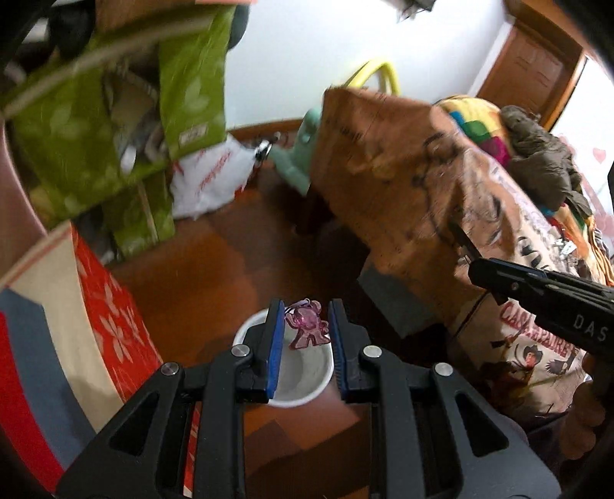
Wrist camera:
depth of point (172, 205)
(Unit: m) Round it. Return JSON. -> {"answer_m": 0.63}
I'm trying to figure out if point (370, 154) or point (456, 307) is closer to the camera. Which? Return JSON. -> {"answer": "point (456, 307)"}
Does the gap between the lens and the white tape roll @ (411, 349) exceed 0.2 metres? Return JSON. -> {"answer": null}
